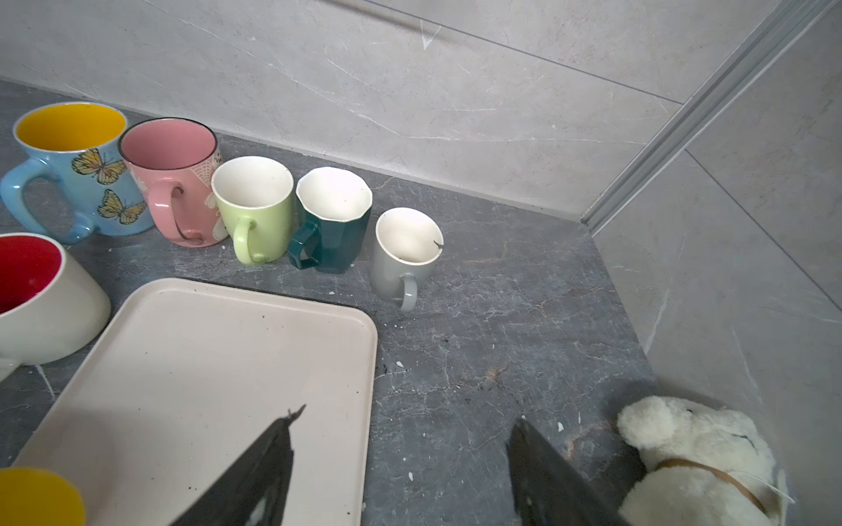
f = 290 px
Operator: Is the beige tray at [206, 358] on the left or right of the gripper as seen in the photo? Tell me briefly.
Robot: Measured against the claw, the beige tray lies left.
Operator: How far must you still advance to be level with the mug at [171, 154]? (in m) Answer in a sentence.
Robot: Measured along the approach axis, the fingertips are short of the mug at [171, 154] by 0.279m.
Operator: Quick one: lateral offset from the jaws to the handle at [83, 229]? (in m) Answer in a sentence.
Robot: The left-right offset of the handle at [83, 229] with respect to the end effector is 0.358m to the left.
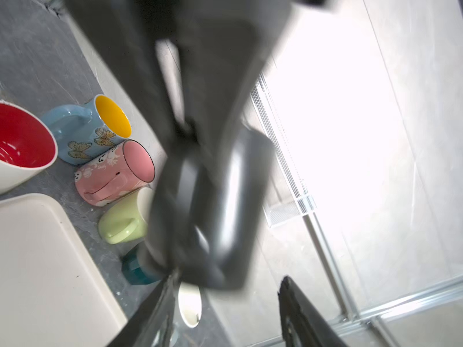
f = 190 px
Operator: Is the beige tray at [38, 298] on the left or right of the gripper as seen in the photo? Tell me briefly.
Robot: Measured against the claw, the beige tray lies left.
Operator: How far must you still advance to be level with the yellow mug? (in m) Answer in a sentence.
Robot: Measured along the approach axis, the fingertips are short of the yellow mug by 0.194m.
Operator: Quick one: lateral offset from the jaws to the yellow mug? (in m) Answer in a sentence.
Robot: The left-right offset of the yellow mug with respect to the end effector is 0.181m to the left.
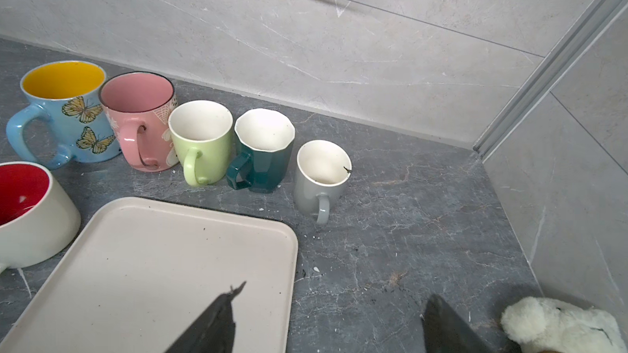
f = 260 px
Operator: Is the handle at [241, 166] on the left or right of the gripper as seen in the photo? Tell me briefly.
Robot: Measured against the claw, the handle at [241, 166] lies left.
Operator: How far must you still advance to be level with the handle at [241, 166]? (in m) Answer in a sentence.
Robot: Measured along the approach axis, the fingertips are short of the handle at [241, 166] by 0.242m.
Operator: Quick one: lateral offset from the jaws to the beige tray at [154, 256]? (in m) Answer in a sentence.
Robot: The left-right offset of the beige tray with respect to the end effector is 0.232m to the left.
